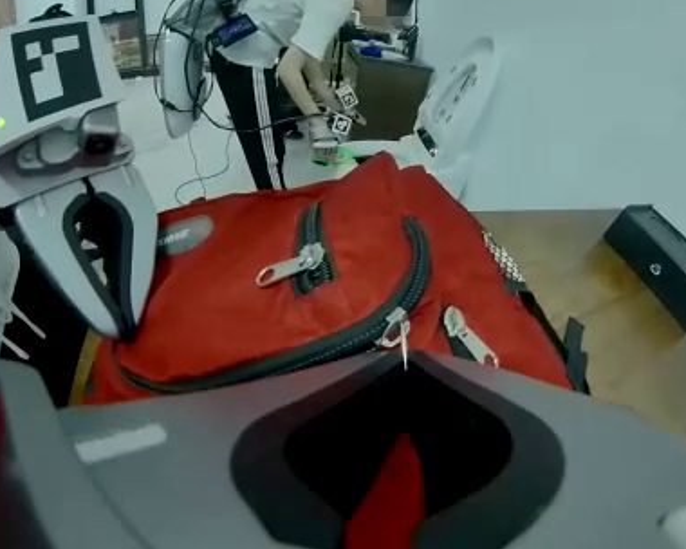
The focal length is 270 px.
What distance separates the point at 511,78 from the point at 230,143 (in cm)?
195.7

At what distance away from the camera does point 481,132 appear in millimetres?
915

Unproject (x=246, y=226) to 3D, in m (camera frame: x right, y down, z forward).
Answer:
(-0.073, -0.034, 0.206)

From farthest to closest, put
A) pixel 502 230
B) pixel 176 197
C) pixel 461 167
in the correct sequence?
pixel 176 197 > pixel 461 167 > pixel 502 230

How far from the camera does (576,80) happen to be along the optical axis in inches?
17.86

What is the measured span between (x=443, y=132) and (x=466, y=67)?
31.9 centimetres

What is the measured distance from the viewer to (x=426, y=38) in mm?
1263

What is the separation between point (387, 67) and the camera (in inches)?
51.31

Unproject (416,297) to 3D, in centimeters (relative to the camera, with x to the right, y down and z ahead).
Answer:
(3.6, 1.2, 13.5)

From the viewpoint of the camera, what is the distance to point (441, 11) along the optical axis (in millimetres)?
1042

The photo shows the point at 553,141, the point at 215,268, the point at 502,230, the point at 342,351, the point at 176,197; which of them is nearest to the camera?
the point at 342,351

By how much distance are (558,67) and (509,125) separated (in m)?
0.278

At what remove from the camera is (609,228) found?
0.351 m

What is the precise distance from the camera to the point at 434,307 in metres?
0.142

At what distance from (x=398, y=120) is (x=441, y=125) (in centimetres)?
74.0

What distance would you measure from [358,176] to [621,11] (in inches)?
33.43

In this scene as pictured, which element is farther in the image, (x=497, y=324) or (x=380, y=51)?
(x=380, y=51)

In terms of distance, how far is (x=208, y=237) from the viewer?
0.665ft

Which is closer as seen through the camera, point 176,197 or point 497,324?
point 497,324

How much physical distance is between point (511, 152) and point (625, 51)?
508 mm

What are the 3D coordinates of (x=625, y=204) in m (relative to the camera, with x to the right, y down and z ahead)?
(0.666, -0.142, 0.419)

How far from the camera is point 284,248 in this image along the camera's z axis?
0.601ft

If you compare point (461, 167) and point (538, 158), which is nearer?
point (538, 158)
